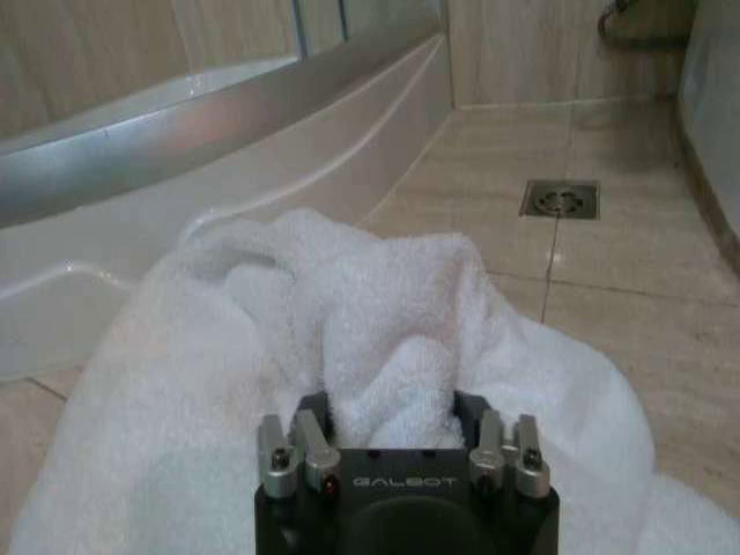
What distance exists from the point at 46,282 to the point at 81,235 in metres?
0.055

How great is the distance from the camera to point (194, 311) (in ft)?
0.773

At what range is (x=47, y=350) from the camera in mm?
417

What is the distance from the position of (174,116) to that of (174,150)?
27mm

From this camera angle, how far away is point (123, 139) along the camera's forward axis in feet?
1.252

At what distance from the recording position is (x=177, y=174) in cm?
40.6

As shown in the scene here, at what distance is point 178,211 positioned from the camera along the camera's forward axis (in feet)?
1.355

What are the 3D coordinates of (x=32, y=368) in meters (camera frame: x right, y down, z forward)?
(-0.391, 0.076, 0.423)

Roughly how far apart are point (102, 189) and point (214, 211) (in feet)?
0.355

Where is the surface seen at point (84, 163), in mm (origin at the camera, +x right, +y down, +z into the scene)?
(-293, -88, 375)

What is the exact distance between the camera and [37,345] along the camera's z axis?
1.357 feet

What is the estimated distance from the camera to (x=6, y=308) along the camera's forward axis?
394mm

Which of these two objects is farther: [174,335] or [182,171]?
[182,171]

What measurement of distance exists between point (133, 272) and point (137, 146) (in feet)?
0.340

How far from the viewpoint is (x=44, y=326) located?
40.7 cm

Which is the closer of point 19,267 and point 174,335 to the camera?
point 174,335

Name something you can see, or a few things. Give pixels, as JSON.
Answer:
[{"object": "towel", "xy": [347, 290]}]
